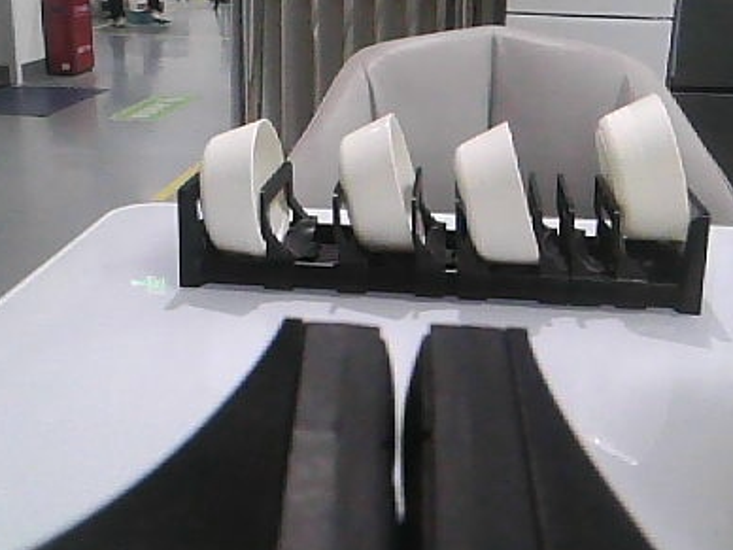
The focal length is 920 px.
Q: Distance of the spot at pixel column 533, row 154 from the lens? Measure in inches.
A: approximately 40.0 in
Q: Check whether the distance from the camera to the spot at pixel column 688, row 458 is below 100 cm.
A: yes
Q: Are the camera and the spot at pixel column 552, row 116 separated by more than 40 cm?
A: yes
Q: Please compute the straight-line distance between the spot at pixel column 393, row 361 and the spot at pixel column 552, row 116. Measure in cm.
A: approximately 49.2 cm
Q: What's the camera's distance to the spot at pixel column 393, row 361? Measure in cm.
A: approximately 61.6 cm
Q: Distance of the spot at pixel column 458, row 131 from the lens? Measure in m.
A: approximately 1.029 m
